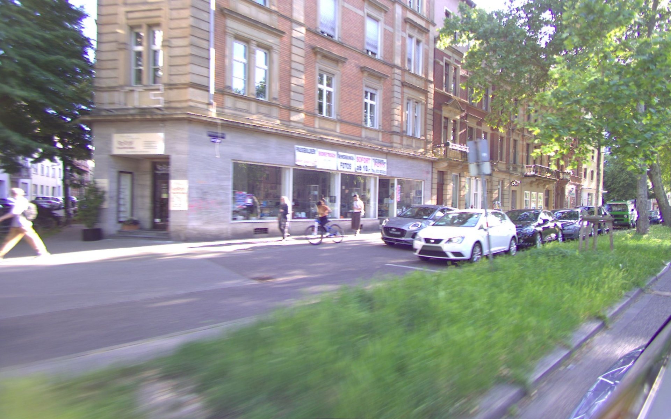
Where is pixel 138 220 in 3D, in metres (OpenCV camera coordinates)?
(-7.30, 0.55, 13.18)

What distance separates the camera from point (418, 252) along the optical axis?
30.5ft

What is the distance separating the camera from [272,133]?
14028mm

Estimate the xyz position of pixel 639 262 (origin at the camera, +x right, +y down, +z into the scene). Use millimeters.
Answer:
(6739, 1195, 7588)

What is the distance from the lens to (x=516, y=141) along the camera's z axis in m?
31.8

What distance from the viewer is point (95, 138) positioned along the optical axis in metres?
12.5

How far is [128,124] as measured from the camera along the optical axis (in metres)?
12.3

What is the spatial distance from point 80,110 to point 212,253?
9904 millimetres

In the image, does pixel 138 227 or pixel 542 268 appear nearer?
pixel 542 268

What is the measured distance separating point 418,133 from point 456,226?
13024 millimetres

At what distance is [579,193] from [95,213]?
171 ft

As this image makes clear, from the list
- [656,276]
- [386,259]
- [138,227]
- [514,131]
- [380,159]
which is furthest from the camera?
[514,131]

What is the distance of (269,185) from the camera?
799 inches

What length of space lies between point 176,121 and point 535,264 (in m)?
11.4

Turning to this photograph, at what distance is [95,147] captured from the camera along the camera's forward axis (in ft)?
41.0

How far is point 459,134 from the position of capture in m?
24.0

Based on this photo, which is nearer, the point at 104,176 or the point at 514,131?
the point at 104,176

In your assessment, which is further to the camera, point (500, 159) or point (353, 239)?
point (500, 159)

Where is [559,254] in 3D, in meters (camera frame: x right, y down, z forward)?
(4.90, 1.00, 7.45)

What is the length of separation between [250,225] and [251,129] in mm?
3613

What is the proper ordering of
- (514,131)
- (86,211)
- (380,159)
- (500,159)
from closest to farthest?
(86,211) → (380,159) → (500,159) → (514,131)

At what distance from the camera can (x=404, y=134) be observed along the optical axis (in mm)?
19743

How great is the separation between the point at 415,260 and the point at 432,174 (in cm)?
1343
